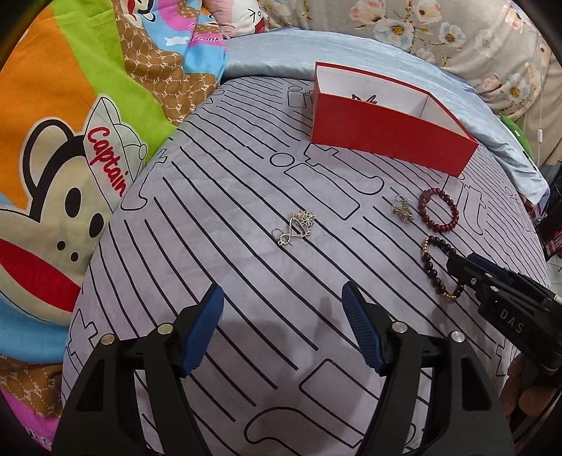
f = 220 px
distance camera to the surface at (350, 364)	0.118 m
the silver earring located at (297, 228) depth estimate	0.175 m
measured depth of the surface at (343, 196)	0.196 m
